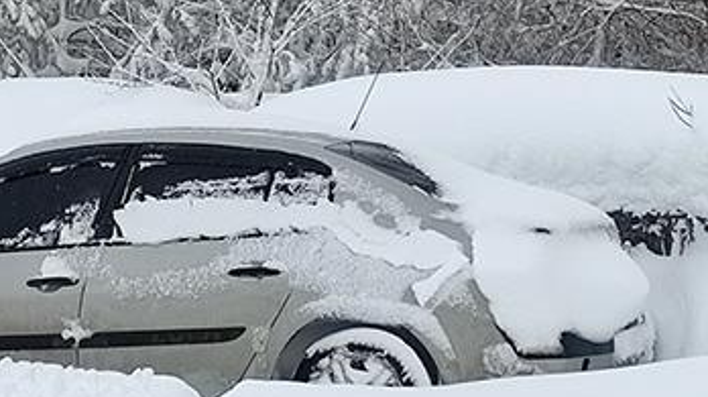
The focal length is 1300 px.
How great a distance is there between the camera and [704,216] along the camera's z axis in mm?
6655

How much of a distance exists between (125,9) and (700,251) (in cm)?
1421

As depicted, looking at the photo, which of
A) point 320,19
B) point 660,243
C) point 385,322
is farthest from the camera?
point 320,19

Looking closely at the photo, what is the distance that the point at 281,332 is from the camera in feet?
17.5

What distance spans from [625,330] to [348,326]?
115 centimetres

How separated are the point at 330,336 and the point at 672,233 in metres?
2.24

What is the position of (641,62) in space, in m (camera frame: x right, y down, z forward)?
(4.54, -2.14, 20.22)

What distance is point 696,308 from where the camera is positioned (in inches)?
251

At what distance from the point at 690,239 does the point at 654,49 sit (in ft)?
45.7

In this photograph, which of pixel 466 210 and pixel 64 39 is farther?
pixel 64 39

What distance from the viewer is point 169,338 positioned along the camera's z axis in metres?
5.44

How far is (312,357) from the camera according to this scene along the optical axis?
5.34 m

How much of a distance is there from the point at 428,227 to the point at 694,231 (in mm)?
1888

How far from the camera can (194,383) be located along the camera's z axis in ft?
17.8

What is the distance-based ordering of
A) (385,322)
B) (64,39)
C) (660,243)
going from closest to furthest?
(385,322) → (660,243) → (64,39)

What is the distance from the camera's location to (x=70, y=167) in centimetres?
577

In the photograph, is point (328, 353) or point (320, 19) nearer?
point (328, 353)

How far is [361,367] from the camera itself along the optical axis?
17.4ft

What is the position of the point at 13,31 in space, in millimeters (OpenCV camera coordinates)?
(-5064, -2481, 19251)

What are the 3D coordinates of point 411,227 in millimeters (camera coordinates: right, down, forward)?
(244, 119, 5442)

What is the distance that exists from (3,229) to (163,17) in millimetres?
13465

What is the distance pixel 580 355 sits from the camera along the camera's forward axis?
521 cm

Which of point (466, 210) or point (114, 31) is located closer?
point (466, 210)
